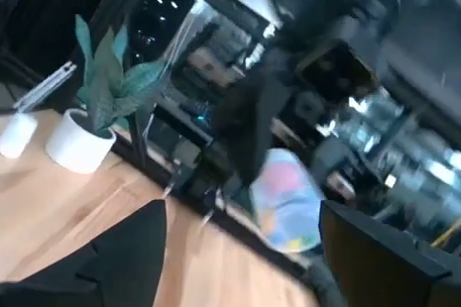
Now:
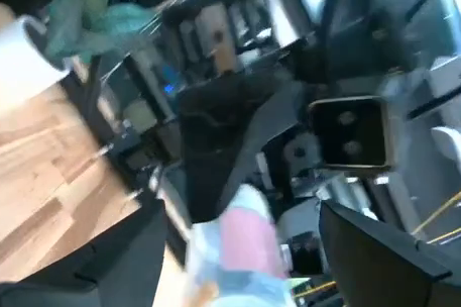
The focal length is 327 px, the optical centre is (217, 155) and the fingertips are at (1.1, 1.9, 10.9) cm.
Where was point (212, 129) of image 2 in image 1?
[238, 126]
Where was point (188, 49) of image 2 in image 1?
[195, 82]
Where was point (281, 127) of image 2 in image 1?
[284, 98]
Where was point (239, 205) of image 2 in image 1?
[271, 162]
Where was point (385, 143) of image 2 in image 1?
[367, 69]
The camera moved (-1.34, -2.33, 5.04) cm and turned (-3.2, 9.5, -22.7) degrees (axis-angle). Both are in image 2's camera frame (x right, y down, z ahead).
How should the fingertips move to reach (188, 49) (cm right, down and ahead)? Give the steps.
Match in image 1: (195, 82)
Lens distortion: small
Corrected for the turn = (195, 82) rotated by (3.2, -9.5, 22.7) degrees = (175, 48)
Disparity in x = 175 - 188 = -13 px
Pixels from centre = 175 - 217 = -42 px
Depth = (focal length * move right - pixels from centre * move ahead) / disparity = (327 * (-1.34) - (-42) * 5.04) / (-13) = (-438.18 - (-211.68)) / (-13) = -226.5 / (-13) = 17.4 cm
Right of the camera = (x - centre x) * depth / focal length = (188 - 217) * 17.4 / 327 = -1.5 cm
Down from the camera = (y - centre y) * depth / focal length = (49 - 155) * 17.4 / 327 = -5.6 cm
From the fingertips = (right, down, depth) - fingertips = (-1.5, -5.6, 17.4) - (1.1, 1.9, 10.9) = (-2.6, -7.5, 6.5) cm
Between the fingers? no
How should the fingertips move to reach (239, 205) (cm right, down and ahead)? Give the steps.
Match in image 1: (271, 162)
Lens distortion: small
Corrected for the turn = (271, 162) rotated by (3.2, -9.5, 22.7) degrees = (214, 154)
Disparity in y = 154 - 205 = -51 px
Pixels from centre = 154 - 155 = -1 px
Depth = (focal length * move down - pixels from centre * move ahead) / disparity = (327 * (-2.33) - (-1) * 5.04) / (-51) = (-761.91 - (-5.04)) / (-51) = -756.87 / (-51) = 14.8 cm
Right of the camera = (x - centre x) * depth / focal length = (239 - 217) * 14.8 / 327 = 1.0 cm
Down from the camera = (y - centre y) * depth / focal length = (205 - 155) * 14.8 / 327 = 2.3 cm
From the fingertips = (right, down, depth) - fingertips = (1.0, 2.3, 14.8) - (1.1, 1.9, 10.9) = (-0.1, 0.4, 3.9) cm
Between the fingers? no
